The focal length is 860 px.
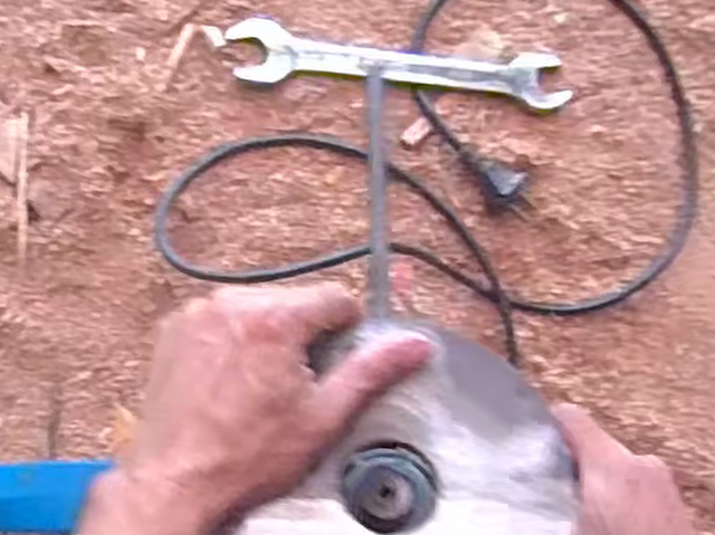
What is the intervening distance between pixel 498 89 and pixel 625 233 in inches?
5.43

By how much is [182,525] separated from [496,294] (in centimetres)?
33.8

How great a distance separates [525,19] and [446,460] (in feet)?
1.327

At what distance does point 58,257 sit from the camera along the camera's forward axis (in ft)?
1.827

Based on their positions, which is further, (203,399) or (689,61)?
(689,61)

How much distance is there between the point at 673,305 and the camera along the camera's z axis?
0.643 m

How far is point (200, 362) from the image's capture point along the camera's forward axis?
0.355m

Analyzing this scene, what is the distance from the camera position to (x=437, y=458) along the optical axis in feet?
1.250

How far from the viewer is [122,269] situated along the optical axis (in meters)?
0.577

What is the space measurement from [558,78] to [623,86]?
0.172ft

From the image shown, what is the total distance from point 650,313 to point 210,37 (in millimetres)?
368

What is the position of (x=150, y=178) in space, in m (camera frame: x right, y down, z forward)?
(-0.143, -0.060, 0.584)

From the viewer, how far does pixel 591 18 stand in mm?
682

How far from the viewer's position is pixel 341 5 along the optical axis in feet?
2.112

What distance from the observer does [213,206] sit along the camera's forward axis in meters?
0.591

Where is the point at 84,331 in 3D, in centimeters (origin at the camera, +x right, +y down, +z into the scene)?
(-18.4, 4.3, 56.1)

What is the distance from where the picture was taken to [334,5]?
2.107 ft

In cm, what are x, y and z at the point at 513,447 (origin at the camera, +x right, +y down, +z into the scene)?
(6.7, 7.9, 37.9)

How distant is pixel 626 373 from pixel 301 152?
27.9cm
